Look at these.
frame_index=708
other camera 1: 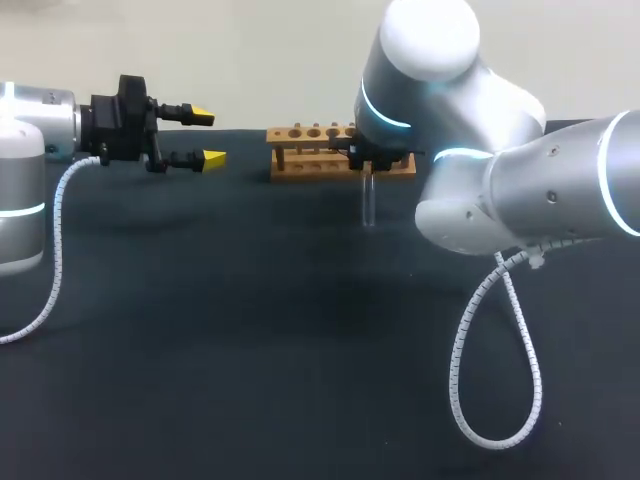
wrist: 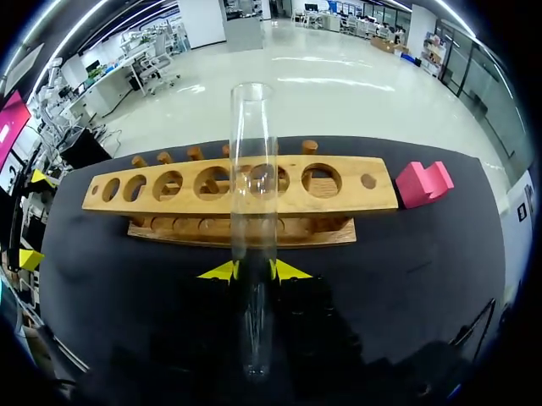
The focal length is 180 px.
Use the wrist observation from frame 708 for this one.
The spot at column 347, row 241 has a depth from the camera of 14 centimetres.
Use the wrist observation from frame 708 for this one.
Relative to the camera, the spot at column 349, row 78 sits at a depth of 187 centimetres.
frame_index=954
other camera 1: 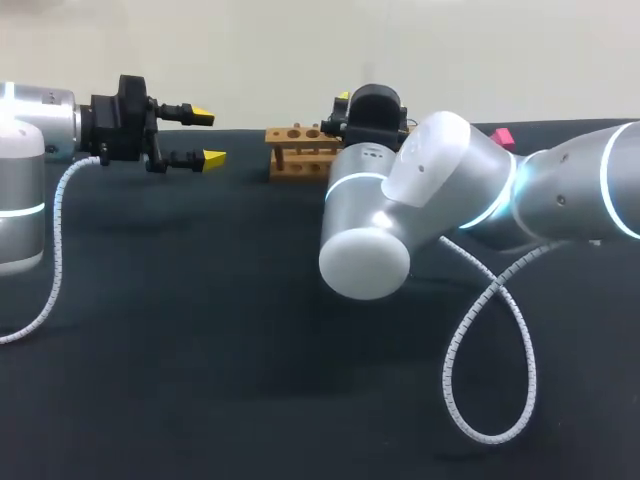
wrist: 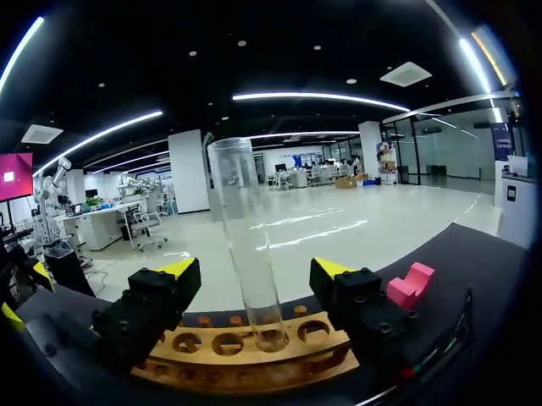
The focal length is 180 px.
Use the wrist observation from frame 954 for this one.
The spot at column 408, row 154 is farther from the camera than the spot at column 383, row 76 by 174 centimetres.
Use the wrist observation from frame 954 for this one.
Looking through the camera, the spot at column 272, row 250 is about 221 centimetres away.
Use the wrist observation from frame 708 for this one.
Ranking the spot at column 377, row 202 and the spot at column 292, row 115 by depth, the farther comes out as the spot at column 292, row 115.
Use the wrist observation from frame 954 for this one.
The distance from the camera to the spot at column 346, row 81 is 274 centimetres.
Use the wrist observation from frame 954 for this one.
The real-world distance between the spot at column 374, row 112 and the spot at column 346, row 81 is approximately 247 centimetres.
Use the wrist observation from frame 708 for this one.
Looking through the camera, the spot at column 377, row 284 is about 13 centimetres away.
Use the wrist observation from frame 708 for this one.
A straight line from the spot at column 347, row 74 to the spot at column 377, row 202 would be 283 centimetres long.
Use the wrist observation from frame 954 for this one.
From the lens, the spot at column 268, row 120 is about 474 centimetres away.
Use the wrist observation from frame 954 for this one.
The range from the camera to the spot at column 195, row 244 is 262 centimetres.
